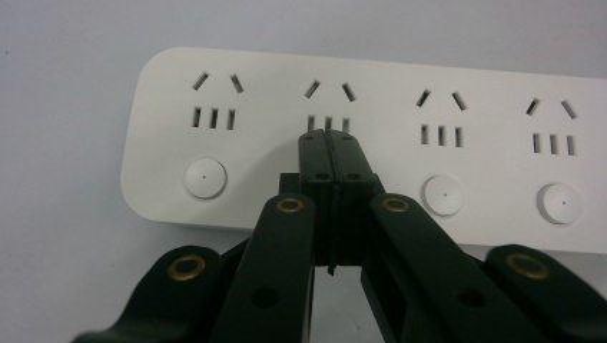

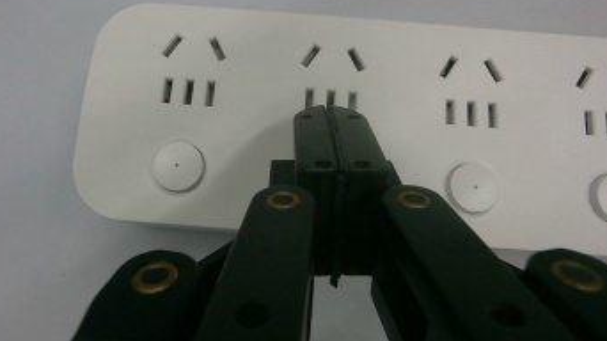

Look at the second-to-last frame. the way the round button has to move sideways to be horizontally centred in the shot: right.
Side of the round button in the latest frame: left.
